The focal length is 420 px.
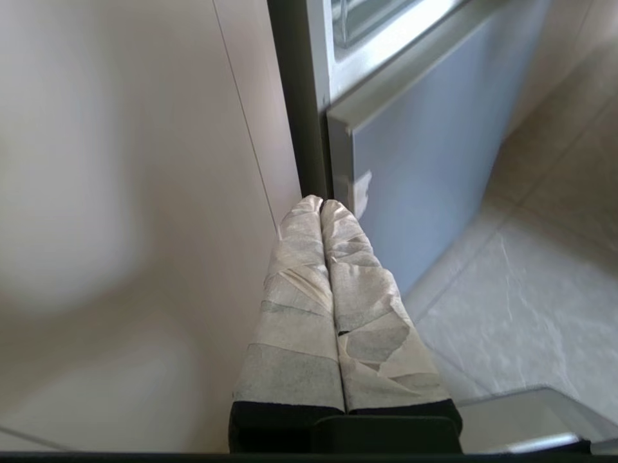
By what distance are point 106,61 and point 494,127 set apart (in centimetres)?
91.3

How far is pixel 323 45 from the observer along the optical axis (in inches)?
20.85

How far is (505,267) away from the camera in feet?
4.316

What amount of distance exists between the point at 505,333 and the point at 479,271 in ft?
0.659

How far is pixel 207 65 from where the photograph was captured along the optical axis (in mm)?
427

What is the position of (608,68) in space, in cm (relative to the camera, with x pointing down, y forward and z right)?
(-66.1, 178.6, 120.8)

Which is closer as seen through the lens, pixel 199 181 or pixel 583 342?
pixel 199 181

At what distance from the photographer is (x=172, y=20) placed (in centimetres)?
36.9

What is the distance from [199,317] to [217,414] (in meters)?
0.382

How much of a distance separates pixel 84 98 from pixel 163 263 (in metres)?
0.248

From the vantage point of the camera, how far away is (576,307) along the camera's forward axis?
1231 millimetres

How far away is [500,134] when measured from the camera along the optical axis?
108.7cm

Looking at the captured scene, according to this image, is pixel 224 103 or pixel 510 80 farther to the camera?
pixel 510 80

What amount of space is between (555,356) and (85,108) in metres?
1.249

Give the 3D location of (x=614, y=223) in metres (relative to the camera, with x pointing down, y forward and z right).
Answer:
(-0.025, 1.374, 0.952)

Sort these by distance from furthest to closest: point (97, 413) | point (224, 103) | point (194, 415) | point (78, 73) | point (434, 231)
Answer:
point (434, 231), point (194, 415), point (97, 413), point (224, 103), point (78, 73)

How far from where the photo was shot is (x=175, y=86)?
0.411 meters

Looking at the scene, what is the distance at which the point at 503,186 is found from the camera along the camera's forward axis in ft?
4.894

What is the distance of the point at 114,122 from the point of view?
381mm

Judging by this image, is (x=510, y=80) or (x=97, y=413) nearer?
(x=97, y=413)

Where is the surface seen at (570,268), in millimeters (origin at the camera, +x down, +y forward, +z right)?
(110, 1298, 775)

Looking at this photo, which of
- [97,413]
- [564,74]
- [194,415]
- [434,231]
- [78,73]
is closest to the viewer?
[78,73]

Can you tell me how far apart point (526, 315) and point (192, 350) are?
37.92 inches
